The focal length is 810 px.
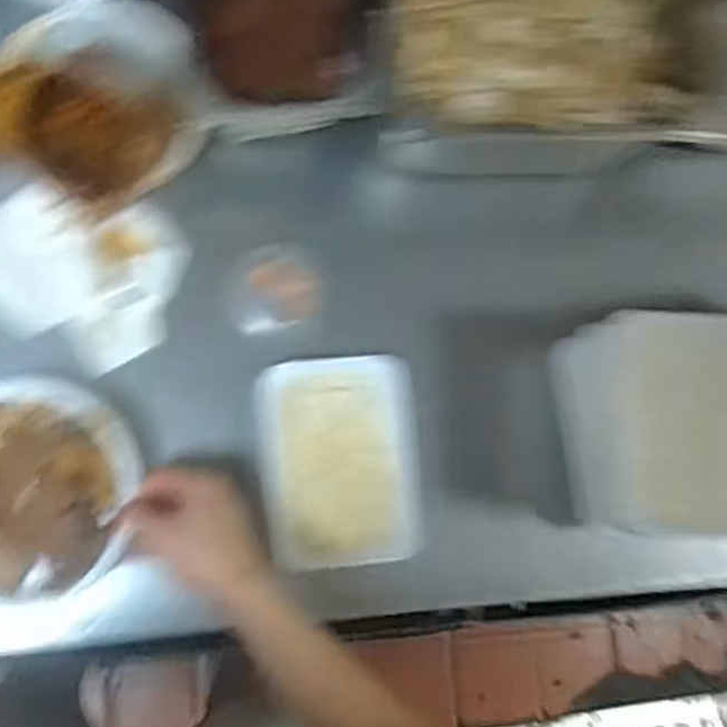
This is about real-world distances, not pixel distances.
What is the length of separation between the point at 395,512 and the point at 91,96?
1.378 ft

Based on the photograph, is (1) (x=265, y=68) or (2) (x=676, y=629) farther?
(2) (x=676, y=629)

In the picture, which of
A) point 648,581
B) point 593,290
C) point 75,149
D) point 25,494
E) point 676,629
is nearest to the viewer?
point 25,494

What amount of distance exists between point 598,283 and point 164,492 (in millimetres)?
504

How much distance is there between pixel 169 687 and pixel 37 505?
0.90 m

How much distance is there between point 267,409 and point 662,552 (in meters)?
0.38

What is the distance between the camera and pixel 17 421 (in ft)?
1.94

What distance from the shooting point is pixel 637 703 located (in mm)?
1534

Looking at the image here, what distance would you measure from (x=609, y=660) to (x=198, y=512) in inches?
46.24

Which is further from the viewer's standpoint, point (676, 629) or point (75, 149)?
point (676, 629)

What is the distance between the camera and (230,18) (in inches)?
26.87

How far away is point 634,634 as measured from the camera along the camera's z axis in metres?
1.51

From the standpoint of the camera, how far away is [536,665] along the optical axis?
57.46 inches

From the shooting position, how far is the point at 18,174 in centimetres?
63.7

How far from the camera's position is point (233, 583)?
544 mm

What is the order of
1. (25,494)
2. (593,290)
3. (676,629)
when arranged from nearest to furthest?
(25,494), (593,290), (676,629)

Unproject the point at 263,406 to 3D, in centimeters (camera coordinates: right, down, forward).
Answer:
(-8.2, 3.5, 65.1)

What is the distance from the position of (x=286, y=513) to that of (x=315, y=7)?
424 millimetres

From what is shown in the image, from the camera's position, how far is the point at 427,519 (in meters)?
0.86

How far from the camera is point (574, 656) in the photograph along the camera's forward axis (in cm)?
148.3

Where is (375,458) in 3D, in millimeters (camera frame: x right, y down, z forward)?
(8, 78, 664)

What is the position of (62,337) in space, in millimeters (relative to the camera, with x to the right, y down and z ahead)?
(-255, -22, 658)

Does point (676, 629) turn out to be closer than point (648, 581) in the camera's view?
No
